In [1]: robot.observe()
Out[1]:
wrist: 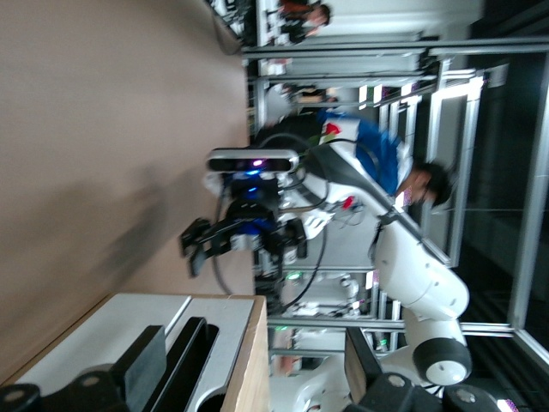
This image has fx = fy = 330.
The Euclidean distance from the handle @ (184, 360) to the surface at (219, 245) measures 0.236 metres.
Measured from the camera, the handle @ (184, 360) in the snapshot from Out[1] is 0.275 metres away.
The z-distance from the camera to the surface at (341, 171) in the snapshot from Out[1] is 0.664 metres.
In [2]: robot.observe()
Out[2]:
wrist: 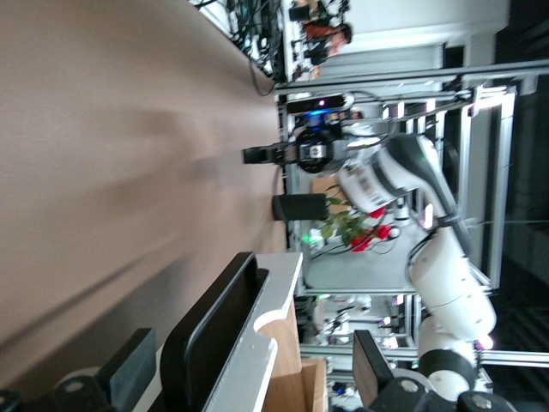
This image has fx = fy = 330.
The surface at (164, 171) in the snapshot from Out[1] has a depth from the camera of 0.602 metres.
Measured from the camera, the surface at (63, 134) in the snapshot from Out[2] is 0.282 metres away.
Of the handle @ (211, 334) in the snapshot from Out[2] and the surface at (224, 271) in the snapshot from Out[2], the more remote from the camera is the surface at (224, 271) in the snapshot from Out[2].
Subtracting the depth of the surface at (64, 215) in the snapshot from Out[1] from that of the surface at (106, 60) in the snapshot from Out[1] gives 0.072 metres.
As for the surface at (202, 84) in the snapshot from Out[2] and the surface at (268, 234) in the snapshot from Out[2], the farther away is the surface at (268, 234) in the snapshot from Out[2].
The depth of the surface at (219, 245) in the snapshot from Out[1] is 0.499 metres.
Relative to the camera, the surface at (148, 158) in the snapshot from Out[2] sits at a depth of 0.412 metres.
